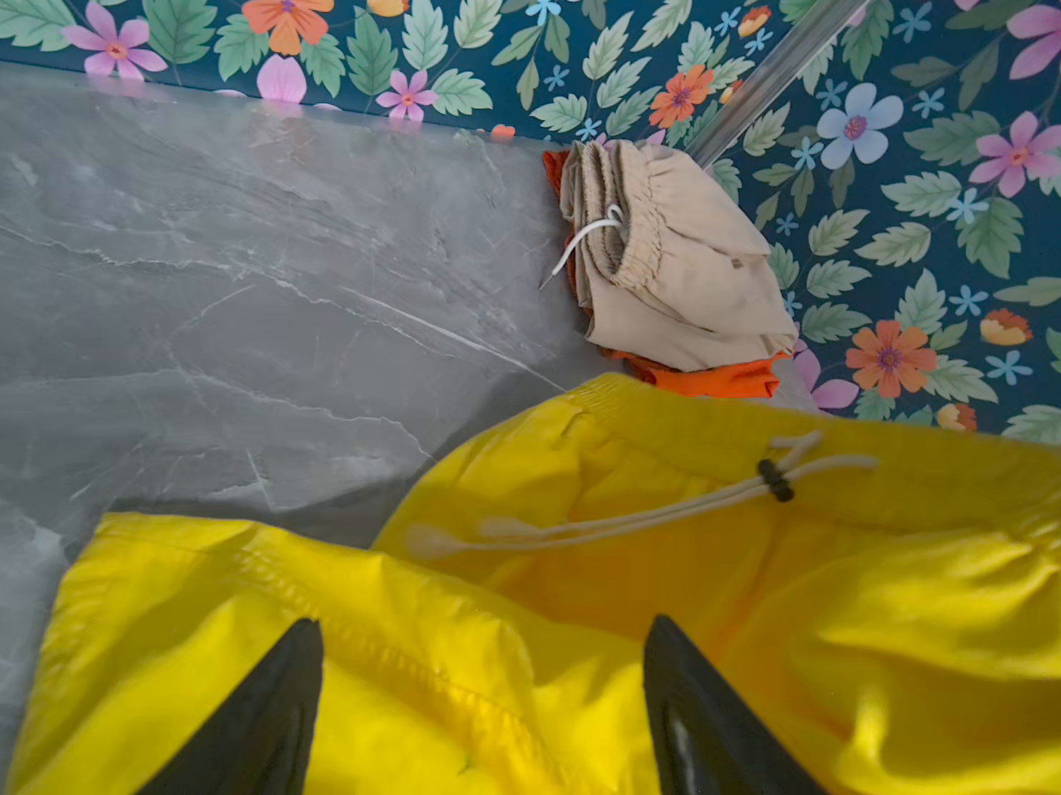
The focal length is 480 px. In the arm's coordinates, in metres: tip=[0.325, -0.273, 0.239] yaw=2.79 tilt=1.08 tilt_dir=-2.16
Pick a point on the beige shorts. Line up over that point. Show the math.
Beige shorts: pixel (683, 272)
Going straight down, the gripper lands at: (342, 676)
Error right in the picture ≈ 0.263 m
Error up in the picture ≈ 0.303 m
Picture right, in the arm's axes = (cos(yaw), sin(yaw)) = (cos(2.79), sin(2.79)) = (-0.939, 0.344)
Picture up, in the arm's axes = (-sin(yaw), cos(yaw)) = (-0.344, -0.939)
Move = error right * picture right + error up * picture up = 0.263 * (-0.939, 0.344) + 0.303 * (-0.344, -0.939) = (-0.351, -0.194) m
Goal = tip + move = (0.325, -0.273) + (-0.351, -0.194) = (-0.026, -0.467) m
Distance to move = sqrt((-0.351)^2 + (-0.194)^2) = 0.401 m
Lined up before moving (within 0.02 m)? 0.401 >= 0.02, so no
